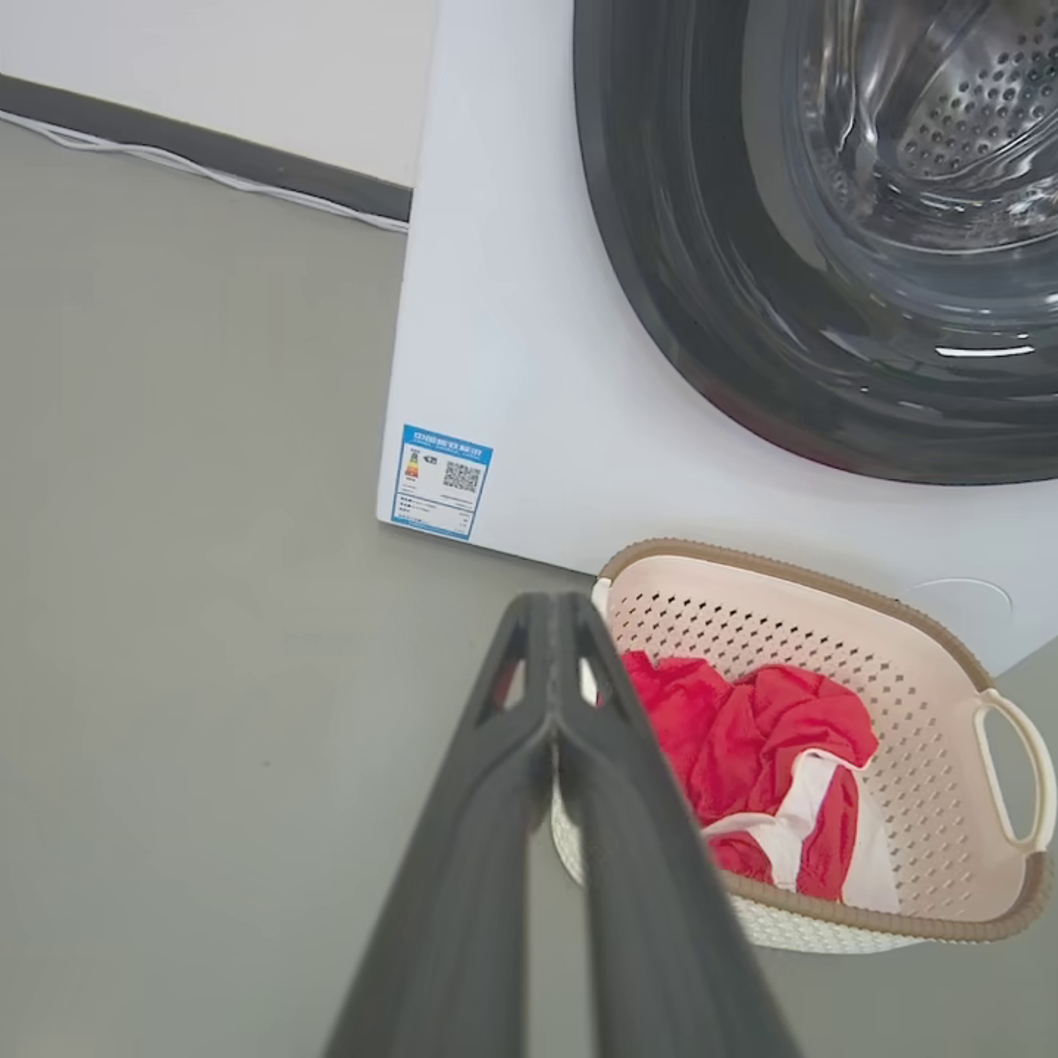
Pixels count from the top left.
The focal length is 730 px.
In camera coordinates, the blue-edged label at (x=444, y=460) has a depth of 624 mm.
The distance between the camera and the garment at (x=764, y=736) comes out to 564 mm.
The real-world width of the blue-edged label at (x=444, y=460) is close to 77 mm.
